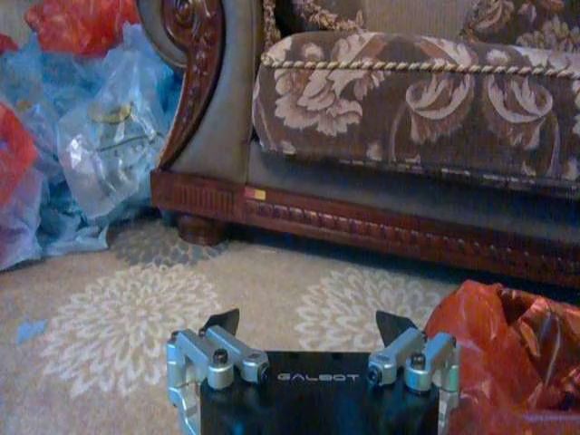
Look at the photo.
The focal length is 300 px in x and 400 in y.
garbage bag position in the image: (x=512, y=354)
depth of pixel (x=484, y=330): 0.272 meters
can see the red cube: No
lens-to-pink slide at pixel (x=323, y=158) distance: Not visible
pixel (x=15, y=80) depth from viewpoint: 0.889 meters
